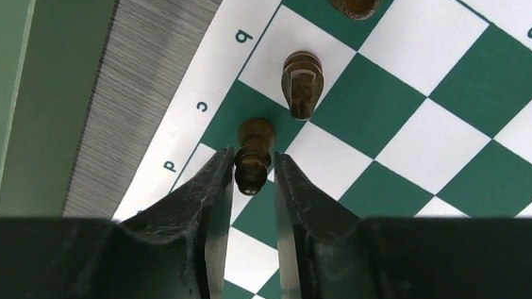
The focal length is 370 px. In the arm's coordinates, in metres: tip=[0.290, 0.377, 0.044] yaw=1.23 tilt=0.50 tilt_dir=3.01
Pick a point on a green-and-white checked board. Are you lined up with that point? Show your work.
Green-and-white checked board: pixel (434, 122)
Spot straight below the gripper: (252, 160)
Offset right in the picture ~ 0.077 m
Offset up in the picture ~ 0.011 m
Picture right, in the arm's axes = (cos(yaw), sin(yaw)) = (cos(1.23), sin(1.23)) = (0.334, 0.942)
Picture up, in the arm's axes = (-sin(yaw), cos(yaw)) = (-0.942, 0.334)
Move = offset right * picture right + offset up * picture up = 0.077 * (0.334, 0.942) + 0.011 * (-0.942, 0.334) = (0.015, 0.076) m
New position = tip + move = (0.290, 0.377) + (0.015, 0.076) = (0.305, 0.453) m
Distance to move = sqrt(0.015**2 + 0.076**2) = 0.077 m
Lined up (within 0.02 m)? 0.077 >= 0.02, so no
